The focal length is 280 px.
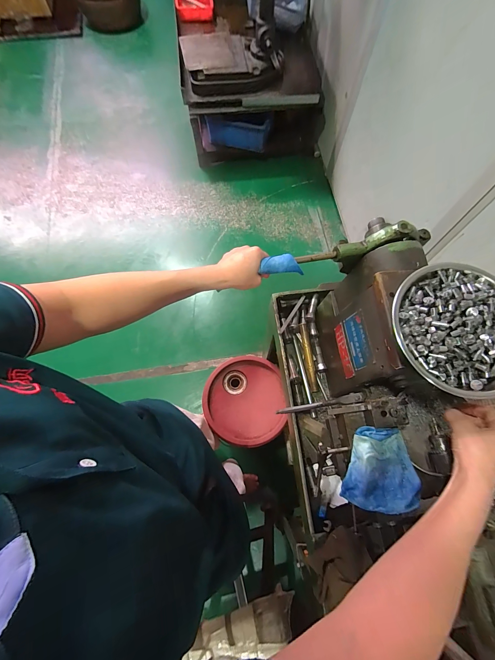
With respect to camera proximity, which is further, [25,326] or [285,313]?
[285,313]

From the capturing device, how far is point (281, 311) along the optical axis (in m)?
0.70

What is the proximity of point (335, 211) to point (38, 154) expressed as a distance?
73.57 inches

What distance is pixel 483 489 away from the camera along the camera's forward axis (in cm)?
27.5

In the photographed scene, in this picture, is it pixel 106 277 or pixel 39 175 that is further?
pixel 39 175

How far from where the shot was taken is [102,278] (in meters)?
0.35

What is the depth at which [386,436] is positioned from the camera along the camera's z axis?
0.38 meters

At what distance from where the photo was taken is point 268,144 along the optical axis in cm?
167.6

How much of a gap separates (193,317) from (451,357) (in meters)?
1.22

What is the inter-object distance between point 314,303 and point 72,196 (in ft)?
5.72

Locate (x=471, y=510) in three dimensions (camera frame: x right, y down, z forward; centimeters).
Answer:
(22.6, 18.4, 25.9)

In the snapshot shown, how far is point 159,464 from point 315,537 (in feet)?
1.33

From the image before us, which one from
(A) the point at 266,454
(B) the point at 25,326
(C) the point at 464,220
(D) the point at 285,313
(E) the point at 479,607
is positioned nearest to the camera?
(B) the point at 25,326

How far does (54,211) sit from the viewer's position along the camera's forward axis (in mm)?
1696

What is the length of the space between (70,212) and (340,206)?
1.56 m

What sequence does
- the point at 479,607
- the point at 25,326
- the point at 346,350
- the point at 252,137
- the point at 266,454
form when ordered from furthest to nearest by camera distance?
the point at 252,137
the point at 266,454
the point at 346,350
the point at 479,607
the point at 25,326

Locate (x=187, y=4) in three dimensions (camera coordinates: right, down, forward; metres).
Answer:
(-0.340, -1.853, 1.721)

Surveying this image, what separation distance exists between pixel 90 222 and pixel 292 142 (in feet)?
4.14

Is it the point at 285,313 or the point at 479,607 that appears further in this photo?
the point at 285,313

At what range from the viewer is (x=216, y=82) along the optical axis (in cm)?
148.4

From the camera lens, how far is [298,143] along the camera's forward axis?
170.7 centimetres

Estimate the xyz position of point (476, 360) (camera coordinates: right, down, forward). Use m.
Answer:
(0.276, 0.038, 0.320)

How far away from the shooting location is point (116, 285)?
1.160 feet
